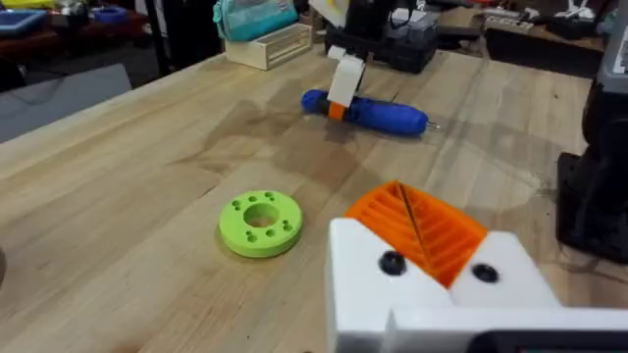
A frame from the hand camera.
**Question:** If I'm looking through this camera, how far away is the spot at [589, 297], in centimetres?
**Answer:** 34.0 cm.

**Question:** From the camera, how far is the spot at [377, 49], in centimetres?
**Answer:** I'd estimate 49.1 cm.

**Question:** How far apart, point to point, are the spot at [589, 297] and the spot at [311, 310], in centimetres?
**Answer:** About 26.5 cm apart.

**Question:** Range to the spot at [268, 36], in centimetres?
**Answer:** The camera is 77.1 cm from the spot at [268, 36].

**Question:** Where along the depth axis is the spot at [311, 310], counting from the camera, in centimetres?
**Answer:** Depth: 31.8 cm.

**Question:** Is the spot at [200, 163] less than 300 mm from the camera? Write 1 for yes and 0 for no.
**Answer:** 0

